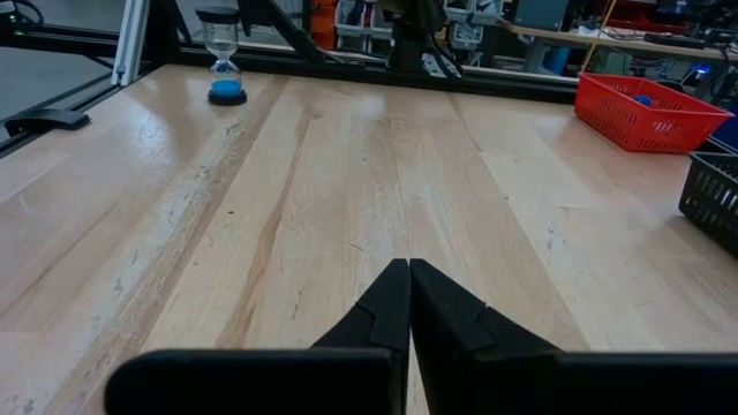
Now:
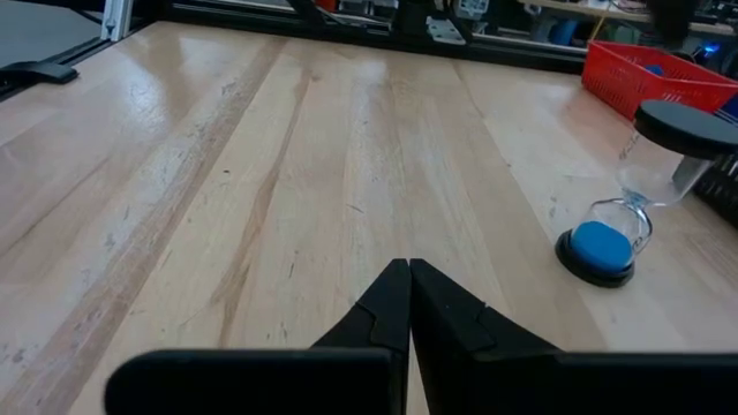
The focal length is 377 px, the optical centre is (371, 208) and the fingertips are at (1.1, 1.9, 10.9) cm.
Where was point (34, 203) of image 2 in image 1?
[45, 250]
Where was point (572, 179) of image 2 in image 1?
[568, 210]
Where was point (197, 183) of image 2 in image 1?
[203, 226]
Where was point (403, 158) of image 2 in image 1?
[402, 194]
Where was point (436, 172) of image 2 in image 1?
[435, 207]
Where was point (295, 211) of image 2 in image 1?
[298, 251]
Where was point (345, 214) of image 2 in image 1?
[347, 253]
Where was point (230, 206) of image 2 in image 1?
[234, 248]
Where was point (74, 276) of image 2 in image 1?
[83, 322]
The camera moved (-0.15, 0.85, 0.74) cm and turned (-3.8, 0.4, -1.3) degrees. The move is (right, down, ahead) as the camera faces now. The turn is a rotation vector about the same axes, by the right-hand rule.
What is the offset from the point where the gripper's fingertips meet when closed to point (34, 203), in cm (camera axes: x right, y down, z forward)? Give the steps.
In image 1: (45, 250)
Lens distortion: small
Corrected for the turn = (45, 250) rotated by (3.8, -0.4, 1.3) degrees = (41, 218)
Disparity in y = 218 - 203 = 15 px
Pixels from centre = 218 - 208 = 10 px
Depth = (focal length * move down - pixels from centre * move ahead) / disparity = (377 * 0.85 - 10 * 0.74) / 15 = (320.45 - 7.4) / 15 = 313.05 / 15 = 20.9 cm
Right of the camera: about -19.0 cm
Down from the camera: about -0.3 cm
From the fingertips = (right, down, depth) - fingertips = (-19.0, -0.3, 20.9) - (1.1, 1.9, 10.9) = (-20.1, -2.2, 10.0) cm
Between the fingers? no
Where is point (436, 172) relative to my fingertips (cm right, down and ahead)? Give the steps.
In image 1: (435, 207)
Lens distortion: small
Corrected for the turn = (435, 207) rotated by (3.8, -0.4, 1.3) degrees = (433, 183)
Disparity in y = 183 - 172 = 11 px
Pixels from centre = 183 - 208 = -25 px
Depth = (focal length * move down - pixels from centre * move ahead) / disparity = (377 * 0.85 - (-25) * 0.74) / 11 = (320.45 - (-18.5)) / 11 = 338.95 / 11 = 30.8 cm
Right of the camera = (x - centre x) * depth / focal length = (436 - 371) * 30.8 / 377 = 5.3 cm
Down from the camera = (y - centre y) * depth / focal length = (172 - 208) * 30.8 / 377 = -2.9 cm
From the fingertips = (right, down, depth) - fingertips = (5.3, -2.9, 30.8) - (1.1, 1.9, 10.9) = (4.2, -4.8, 19.9) cm
Between the fingers? no
